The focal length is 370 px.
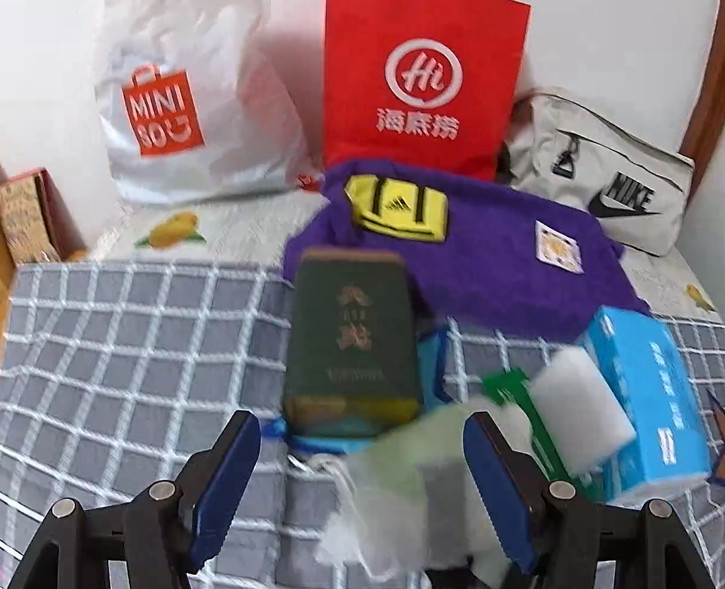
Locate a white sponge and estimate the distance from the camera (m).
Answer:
[582,402], 0.202 m

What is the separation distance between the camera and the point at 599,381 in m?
0.205

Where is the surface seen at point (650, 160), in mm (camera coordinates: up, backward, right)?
(209, -391, 424)

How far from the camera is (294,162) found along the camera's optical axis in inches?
16.77

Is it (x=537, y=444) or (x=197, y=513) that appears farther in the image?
(x=537, y=444)

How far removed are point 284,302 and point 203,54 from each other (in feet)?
0.821

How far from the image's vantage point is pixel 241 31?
26.6 centimetres

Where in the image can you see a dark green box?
(350, 337)

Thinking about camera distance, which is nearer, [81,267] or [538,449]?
[538,449]

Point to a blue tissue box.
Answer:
[647, 385]

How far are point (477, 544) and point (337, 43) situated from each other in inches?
18.26

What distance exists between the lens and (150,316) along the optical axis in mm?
275

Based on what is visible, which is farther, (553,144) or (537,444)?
(553,144)

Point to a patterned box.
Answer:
(25, 218)

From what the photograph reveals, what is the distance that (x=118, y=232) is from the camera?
36.6 cm

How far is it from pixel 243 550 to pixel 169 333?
7.05 inches

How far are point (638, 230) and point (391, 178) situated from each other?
374mm

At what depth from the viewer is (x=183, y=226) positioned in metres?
0.375

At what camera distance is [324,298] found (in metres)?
0.232

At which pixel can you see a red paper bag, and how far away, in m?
[421, 77], 0.362 m

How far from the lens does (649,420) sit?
0.613 ft

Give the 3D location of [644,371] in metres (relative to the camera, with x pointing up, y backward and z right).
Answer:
(-0.054, -0.215, 0.217)

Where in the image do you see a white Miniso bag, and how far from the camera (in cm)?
(189, 88), 28.1 cm
